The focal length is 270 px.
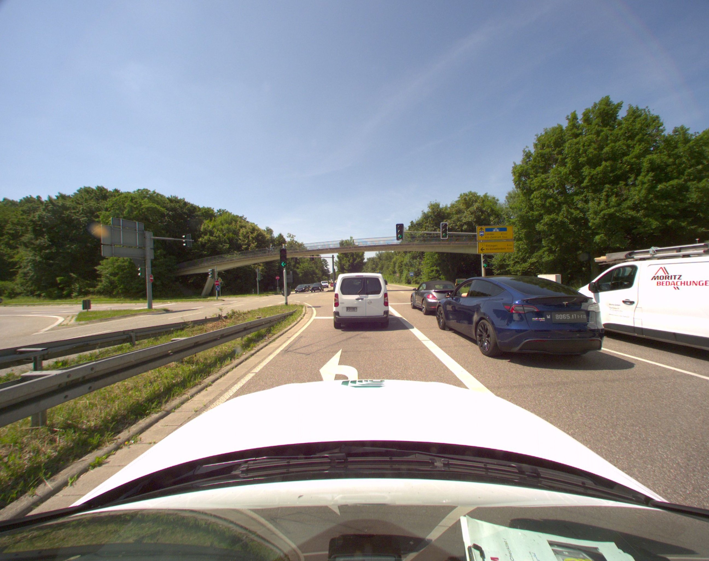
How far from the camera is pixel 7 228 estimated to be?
171 ft

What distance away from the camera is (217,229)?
5702 centimetres

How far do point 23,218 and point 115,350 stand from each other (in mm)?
69022

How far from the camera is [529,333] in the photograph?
14.7 ft

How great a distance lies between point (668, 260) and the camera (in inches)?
209

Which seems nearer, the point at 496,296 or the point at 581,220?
the point at 496,296

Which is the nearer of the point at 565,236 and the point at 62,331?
the point at 62,331

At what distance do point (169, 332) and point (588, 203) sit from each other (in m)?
25.8

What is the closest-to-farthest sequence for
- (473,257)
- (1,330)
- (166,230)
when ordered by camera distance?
1. (1,330)
2. (473,257)
3. (166,230)

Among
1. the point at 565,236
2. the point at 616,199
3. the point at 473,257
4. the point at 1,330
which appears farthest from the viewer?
the point at 473,257

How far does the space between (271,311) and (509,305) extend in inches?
428

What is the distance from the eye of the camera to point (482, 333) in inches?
215

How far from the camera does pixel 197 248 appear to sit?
50.4m

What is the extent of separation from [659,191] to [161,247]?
2547 inches

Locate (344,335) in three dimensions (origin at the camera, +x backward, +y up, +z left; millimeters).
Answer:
(-7908, -1647, 444)

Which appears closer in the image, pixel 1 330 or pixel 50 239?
pixel 1 330

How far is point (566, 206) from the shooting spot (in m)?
19.3

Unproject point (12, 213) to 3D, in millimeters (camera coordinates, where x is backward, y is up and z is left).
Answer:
(-54268, 13243, 70994)

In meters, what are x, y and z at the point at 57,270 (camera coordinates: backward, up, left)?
(-44.47, 1.41, 50.59)

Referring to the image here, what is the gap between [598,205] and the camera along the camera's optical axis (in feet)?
57.0

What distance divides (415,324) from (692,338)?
19.6 feet

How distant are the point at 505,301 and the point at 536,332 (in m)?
0.70

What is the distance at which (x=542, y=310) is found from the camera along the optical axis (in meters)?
4.48
